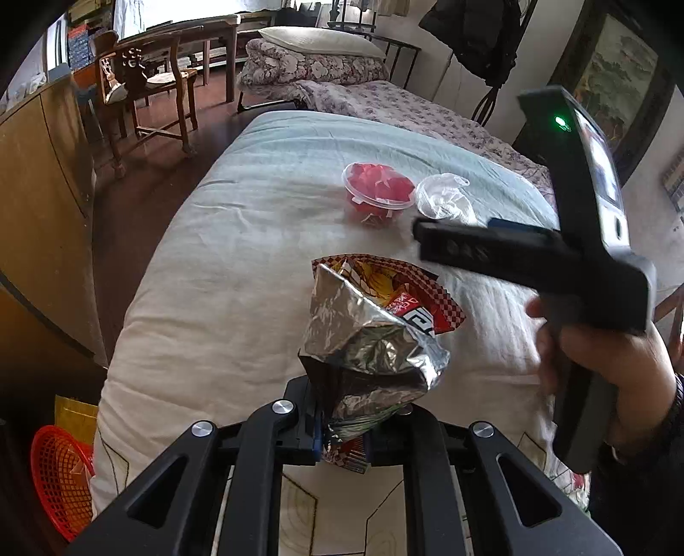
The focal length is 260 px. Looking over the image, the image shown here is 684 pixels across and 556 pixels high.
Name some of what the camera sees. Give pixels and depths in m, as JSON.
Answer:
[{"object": "chip bag", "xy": [367, 337], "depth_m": 0.068}]

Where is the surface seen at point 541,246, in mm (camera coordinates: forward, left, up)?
(79, -76, 17)

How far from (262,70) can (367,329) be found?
1.434 metres

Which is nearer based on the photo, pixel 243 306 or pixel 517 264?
pixel 517 264

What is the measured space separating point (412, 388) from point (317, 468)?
7.5 centimetres

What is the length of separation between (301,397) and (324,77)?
4.736 feet

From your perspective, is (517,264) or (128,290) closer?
(517,264)

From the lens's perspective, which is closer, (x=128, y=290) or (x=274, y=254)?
(x=274, y=254)

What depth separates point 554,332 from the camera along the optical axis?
0.107m

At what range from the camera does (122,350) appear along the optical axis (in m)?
0.111

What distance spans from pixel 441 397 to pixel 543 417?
0.301ft

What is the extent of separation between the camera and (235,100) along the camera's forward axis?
150.7 cm

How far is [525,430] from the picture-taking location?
12.5cm

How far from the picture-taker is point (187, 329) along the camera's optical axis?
126 millimetres

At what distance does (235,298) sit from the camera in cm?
14.1

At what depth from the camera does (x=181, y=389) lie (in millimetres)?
109

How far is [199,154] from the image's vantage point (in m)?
1.065

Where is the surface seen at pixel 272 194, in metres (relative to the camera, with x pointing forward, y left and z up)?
(0.192, 0.054, 0.075)
